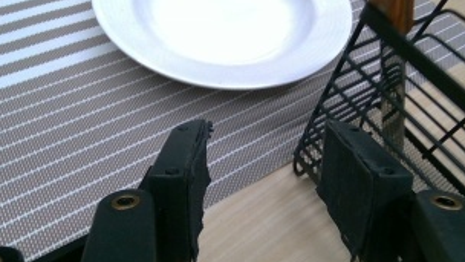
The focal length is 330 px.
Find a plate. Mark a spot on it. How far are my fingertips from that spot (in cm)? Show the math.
Where the fingertips would meet: at (266, 154), depth: about 11.4 cm
Plate: at (228, 17), depth: about 29.6 cm
Ahead = object depth - fingertip depth = 29.6 - 11.4 = 18.2 cm
Right of the fingertips: about -1.9 cm
Down from the fingertips: about -10.9 cm
Straight-line distance = sqrt(ahead^2 + right^2 + down^2) = sqrt(18.2^2 + (-1.9)^2 + (-10.9)^2) = 21.3 cm
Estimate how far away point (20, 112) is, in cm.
22.9
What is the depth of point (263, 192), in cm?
21.9
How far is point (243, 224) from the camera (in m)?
0.206
